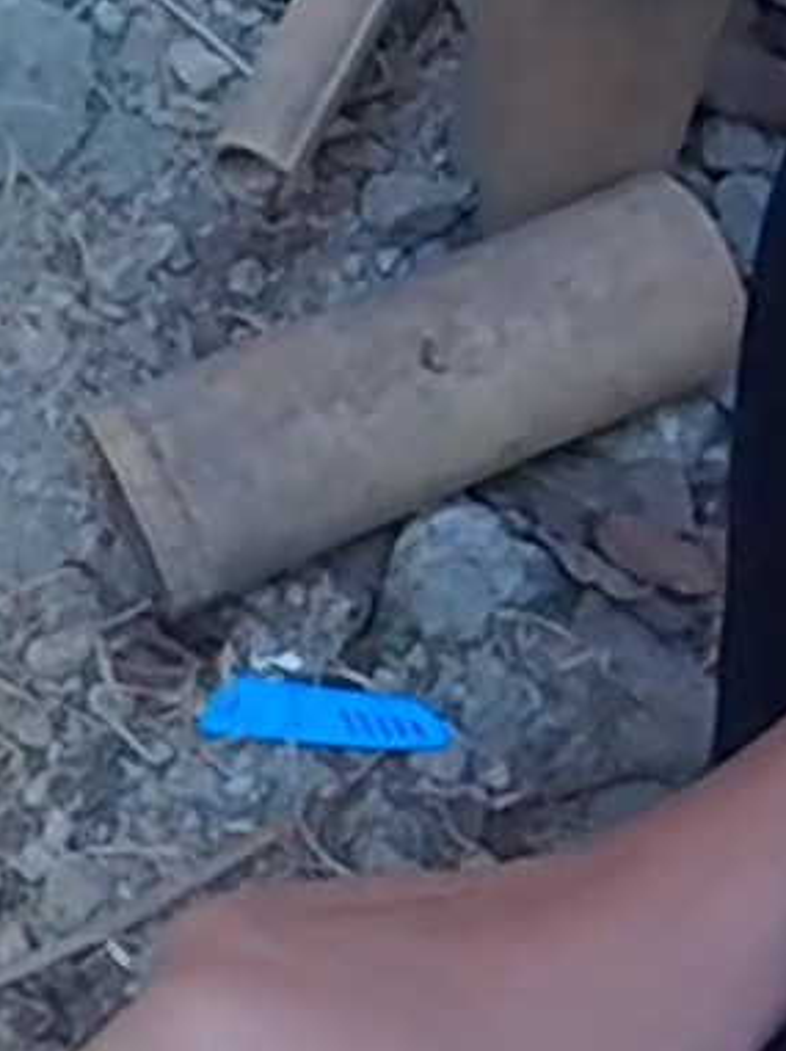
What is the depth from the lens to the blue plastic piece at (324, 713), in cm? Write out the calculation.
Opposite edges: (202, 708), (452, 729)
Real size parallel to the image plane ≈ 10.2 cm
Size in pixels = √((452 − 202)² + (729 − 708)²) = 251 px
Focal length ≈ 1770 px
Depth = focal length × real size ÷ size in pixels = 1770 × 10.2 ÷ 251 = 71.9 cm
